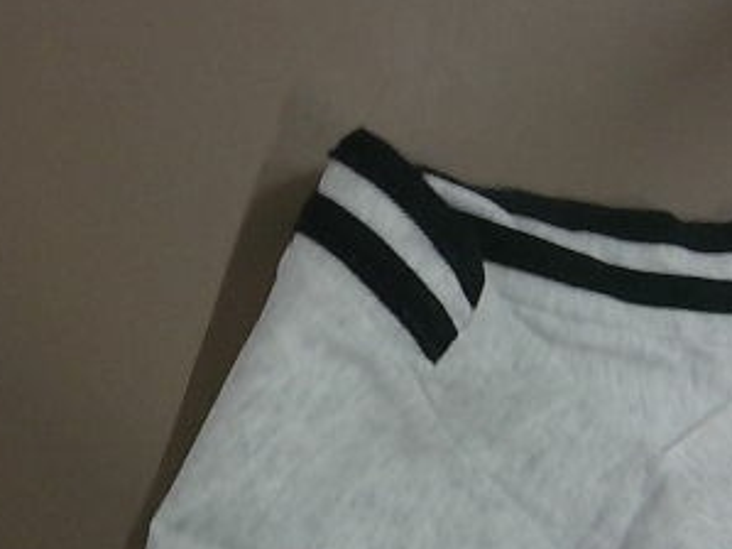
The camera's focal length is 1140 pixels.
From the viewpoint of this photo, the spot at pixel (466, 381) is 0.315 m away.
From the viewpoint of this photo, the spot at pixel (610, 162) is 0.368 m away.
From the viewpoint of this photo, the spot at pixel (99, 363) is 0.265 m away.
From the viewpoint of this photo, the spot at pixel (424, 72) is 0.339 m away.
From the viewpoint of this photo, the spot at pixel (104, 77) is 0.285 m away.
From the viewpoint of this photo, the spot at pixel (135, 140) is 0.285 m away.
